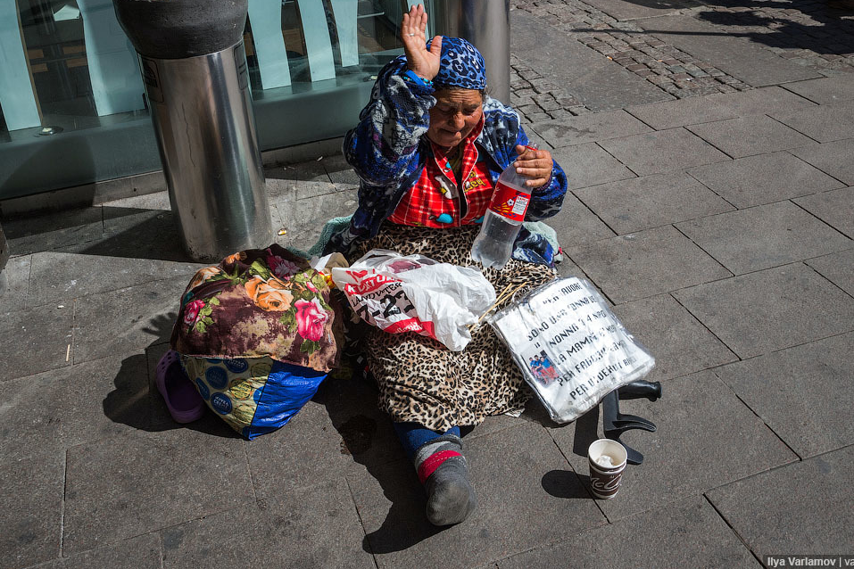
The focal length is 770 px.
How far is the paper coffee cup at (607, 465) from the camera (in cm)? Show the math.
Edges: (605, 438), (605, 499)
Physical span ≈ 21.6 cm
Apparent span = 499 - 438 = 61 px
Distance = focal length · physical span / apparent span = 770 · 21.6 / 61 = 272.7 cm
